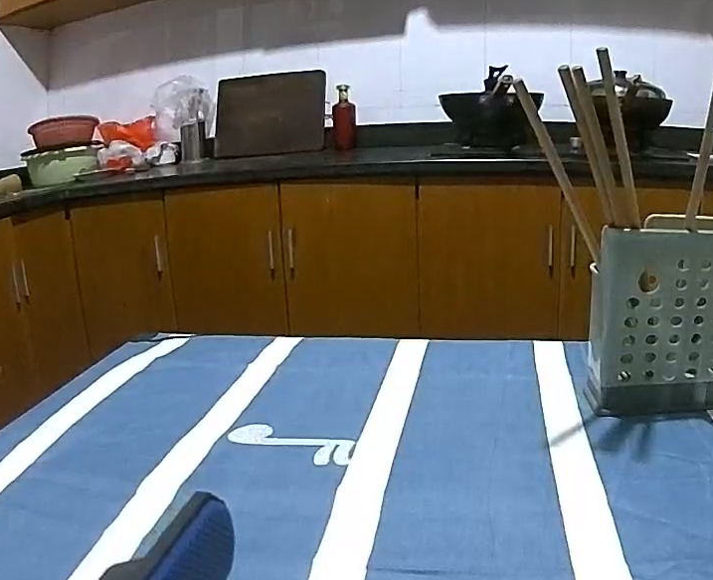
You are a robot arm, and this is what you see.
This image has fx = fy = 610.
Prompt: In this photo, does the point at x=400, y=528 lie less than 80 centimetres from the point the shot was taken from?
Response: Yes

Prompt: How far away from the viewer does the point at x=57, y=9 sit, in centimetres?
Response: I'd estimate 210.2 centimetres.

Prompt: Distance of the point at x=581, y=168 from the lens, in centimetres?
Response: The depth is 151.1 centimetres.

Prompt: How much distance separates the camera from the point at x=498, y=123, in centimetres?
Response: 172.4 centimetres, roughly.

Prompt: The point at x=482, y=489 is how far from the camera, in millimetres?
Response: 355 millimetres or so.

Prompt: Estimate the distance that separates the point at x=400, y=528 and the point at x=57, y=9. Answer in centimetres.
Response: It comes to 254.1 centimetres.

